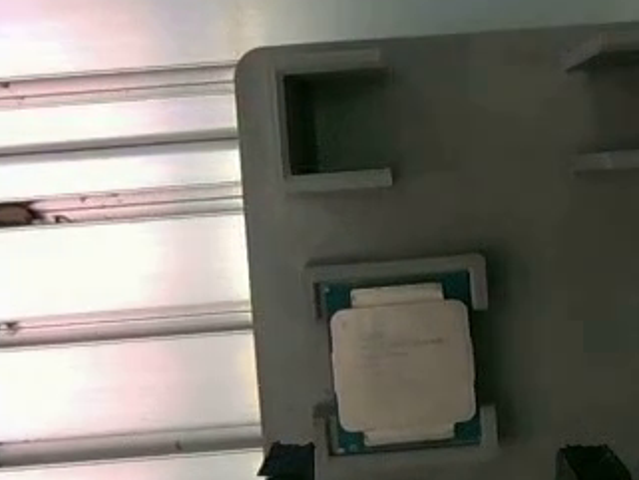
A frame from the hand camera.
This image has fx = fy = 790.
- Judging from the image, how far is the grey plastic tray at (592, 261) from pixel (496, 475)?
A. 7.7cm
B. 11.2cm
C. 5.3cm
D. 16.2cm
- A
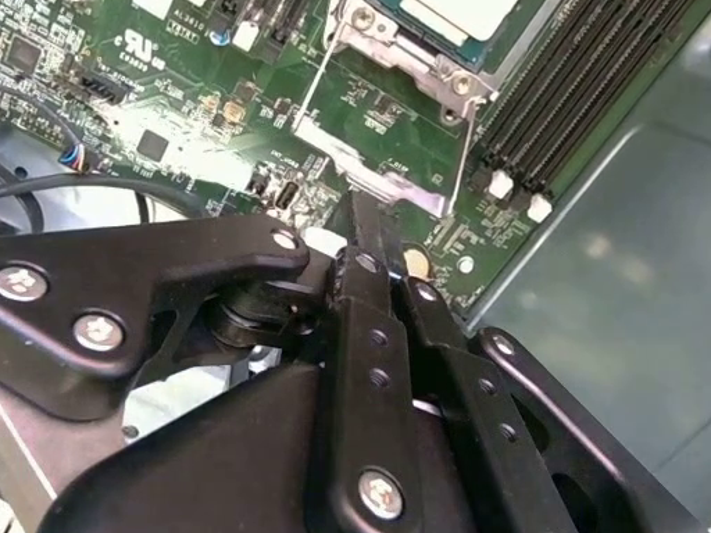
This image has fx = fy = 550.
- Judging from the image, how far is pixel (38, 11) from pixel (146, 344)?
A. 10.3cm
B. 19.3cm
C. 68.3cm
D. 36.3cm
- B
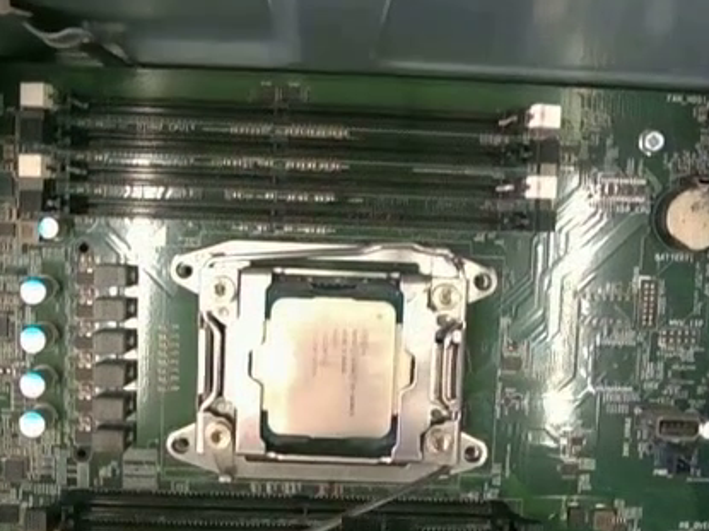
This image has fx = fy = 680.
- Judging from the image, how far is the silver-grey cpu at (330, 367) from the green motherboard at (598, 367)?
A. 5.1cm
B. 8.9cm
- B
